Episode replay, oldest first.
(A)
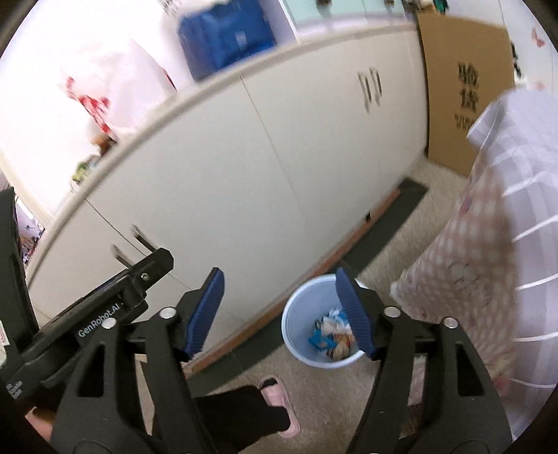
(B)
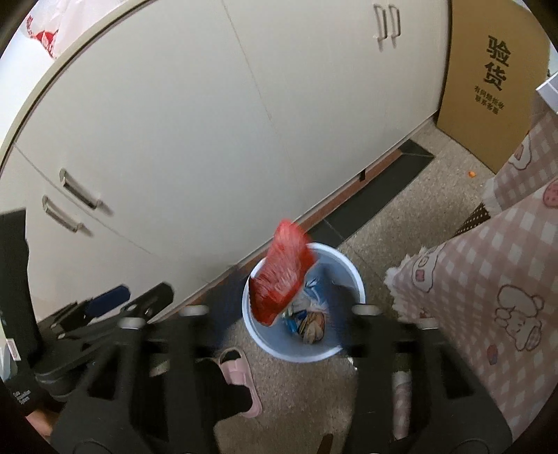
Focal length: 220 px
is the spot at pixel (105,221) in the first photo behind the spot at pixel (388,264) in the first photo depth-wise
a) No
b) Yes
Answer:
a) No
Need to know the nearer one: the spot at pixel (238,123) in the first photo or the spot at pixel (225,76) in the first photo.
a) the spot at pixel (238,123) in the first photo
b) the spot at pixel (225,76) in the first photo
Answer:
b) the spot at pixel (225,76) in the first photo
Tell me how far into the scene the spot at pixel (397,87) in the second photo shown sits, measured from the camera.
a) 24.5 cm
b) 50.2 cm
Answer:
b) 50.2 cm
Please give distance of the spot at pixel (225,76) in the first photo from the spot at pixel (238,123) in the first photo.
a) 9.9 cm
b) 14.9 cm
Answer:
a) 9.9 cm
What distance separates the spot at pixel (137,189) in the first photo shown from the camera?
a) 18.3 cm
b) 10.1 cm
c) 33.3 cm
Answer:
c) 33.3 cm
